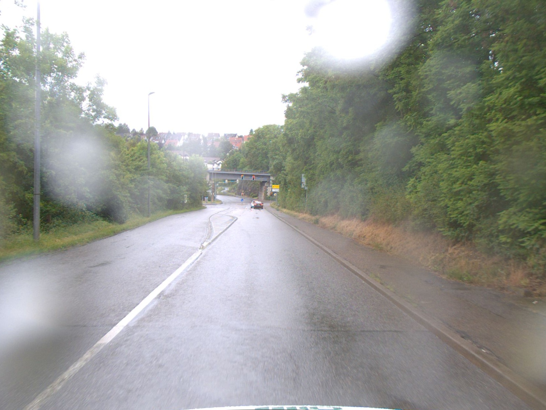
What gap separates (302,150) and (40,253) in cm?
3661

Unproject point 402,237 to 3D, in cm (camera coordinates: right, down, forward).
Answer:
(424, 100, 1805)

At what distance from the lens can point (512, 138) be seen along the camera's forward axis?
36.8ft

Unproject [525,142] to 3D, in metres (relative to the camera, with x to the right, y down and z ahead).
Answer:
(4.76, -1.12, 10.41)

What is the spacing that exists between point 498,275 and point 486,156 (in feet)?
9.92

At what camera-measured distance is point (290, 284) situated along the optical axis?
10206mm

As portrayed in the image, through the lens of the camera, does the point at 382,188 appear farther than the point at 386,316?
Yes

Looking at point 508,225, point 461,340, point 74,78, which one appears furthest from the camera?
point 74,78

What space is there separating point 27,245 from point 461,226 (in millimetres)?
12022

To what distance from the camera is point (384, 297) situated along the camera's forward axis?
355 inches

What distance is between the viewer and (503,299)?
349 inches

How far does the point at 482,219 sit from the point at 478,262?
0.93 m

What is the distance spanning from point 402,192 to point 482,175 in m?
8.93

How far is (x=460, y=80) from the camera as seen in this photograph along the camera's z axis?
15.2m

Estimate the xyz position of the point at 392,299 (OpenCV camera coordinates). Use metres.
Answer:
(1.88, 1.41, 8.65)

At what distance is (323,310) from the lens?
7902 mm

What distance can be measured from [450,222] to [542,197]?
3.39 meters

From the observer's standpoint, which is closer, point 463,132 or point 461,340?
point 461,340

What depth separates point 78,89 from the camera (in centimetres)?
2414

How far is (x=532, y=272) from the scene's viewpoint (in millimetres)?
10066

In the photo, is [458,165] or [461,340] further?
[458,165]

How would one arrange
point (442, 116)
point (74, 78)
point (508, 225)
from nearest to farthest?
1. point (508, 225)
2. point (442, 116)
3. point (74, 78)

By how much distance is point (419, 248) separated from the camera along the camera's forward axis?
15.8 meters
